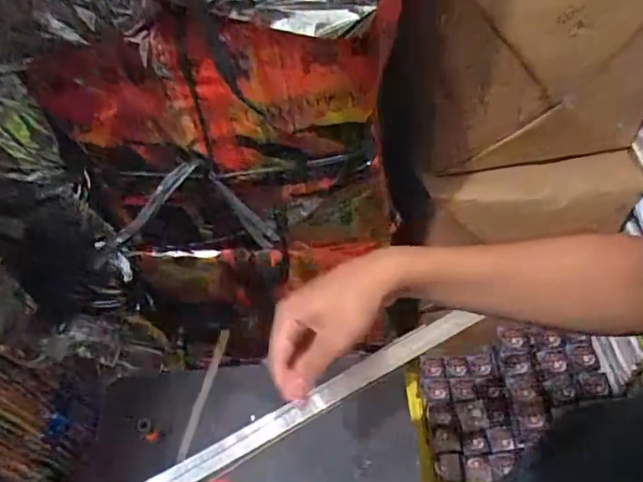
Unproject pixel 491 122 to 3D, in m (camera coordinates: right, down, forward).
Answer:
(0.266, -0.185, 0.845)

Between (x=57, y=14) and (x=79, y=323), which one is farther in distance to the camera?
(x=79, y=323)

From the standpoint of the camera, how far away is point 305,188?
67.3 centimetres

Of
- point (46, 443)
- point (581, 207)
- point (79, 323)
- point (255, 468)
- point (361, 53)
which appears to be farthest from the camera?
point (581, 207)

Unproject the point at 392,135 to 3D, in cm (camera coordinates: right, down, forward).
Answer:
(11.1, -16.4, 84.1)

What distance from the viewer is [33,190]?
2.522ft

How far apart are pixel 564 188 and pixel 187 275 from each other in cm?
66.2

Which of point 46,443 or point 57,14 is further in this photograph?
point 46,443

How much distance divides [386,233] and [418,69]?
0.761 ft

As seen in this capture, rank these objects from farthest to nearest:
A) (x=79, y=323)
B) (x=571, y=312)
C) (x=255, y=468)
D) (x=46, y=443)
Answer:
(x=79, y=323)
(x=46, y=443)
(x=255, y=468)
(x=571, y=312)

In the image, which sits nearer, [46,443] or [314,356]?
[314,356]

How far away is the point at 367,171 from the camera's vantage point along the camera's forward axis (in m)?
0.680

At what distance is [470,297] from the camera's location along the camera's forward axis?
435 mm

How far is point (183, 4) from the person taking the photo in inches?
18.65

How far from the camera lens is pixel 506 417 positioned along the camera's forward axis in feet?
3.758

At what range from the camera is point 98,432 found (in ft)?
2.591

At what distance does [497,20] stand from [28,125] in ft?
1.993

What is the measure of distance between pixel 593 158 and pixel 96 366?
2.929ft

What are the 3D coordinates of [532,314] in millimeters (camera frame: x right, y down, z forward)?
(173, 60, 433)

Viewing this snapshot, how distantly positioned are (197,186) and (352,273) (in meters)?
0.281

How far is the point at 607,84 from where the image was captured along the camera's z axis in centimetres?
82.0

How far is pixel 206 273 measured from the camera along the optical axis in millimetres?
856

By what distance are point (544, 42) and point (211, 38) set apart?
0.466m
